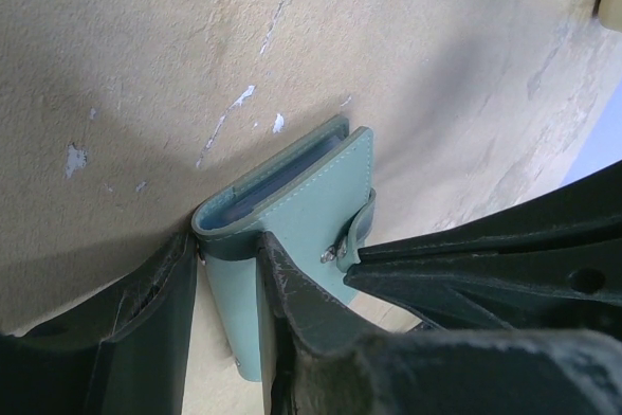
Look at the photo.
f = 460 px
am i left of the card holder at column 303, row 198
Yes.
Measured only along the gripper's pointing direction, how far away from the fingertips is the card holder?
0.015m.
